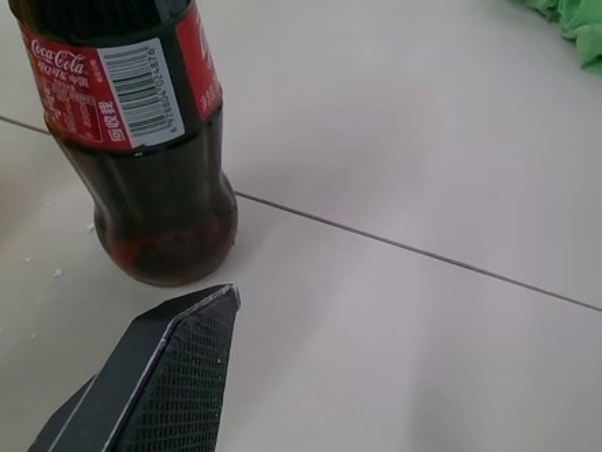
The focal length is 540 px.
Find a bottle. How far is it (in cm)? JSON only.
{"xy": [104, 10], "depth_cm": 14.2}
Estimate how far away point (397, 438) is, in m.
0.206
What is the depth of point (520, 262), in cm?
26.3
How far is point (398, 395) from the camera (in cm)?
21.6
